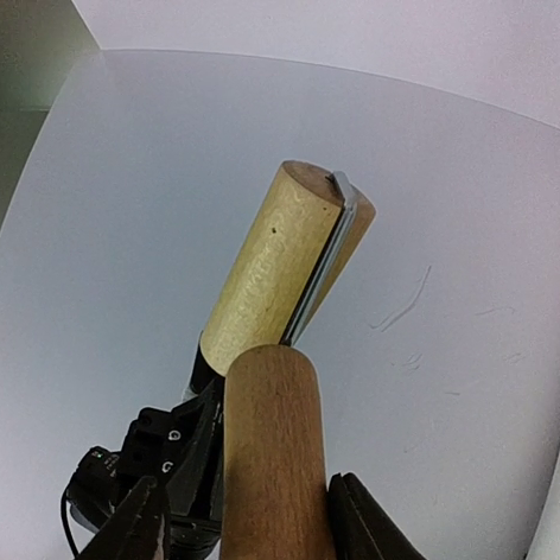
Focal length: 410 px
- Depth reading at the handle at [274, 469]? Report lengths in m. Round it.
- 0.09 meters
